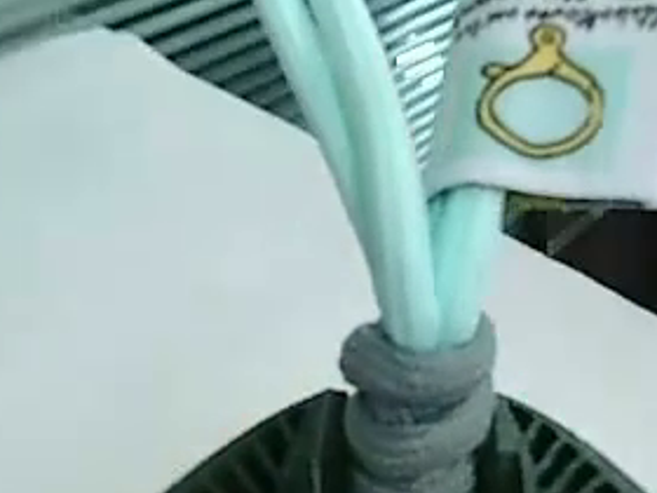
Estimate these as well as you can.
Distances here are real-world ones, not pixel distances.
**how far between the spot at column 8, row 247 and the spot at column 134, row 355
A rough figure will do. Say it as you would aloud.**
thirteen centimetres

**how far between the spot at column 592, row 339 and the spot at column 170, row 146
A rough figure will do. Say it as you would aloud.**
thirty-four centimetres

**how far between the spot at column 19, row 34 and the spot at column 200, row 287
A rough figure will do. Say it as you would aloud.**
thirty-one centimetres

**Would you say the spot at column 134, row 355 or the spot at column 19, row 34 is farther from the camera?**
the spot at column 19, row 34

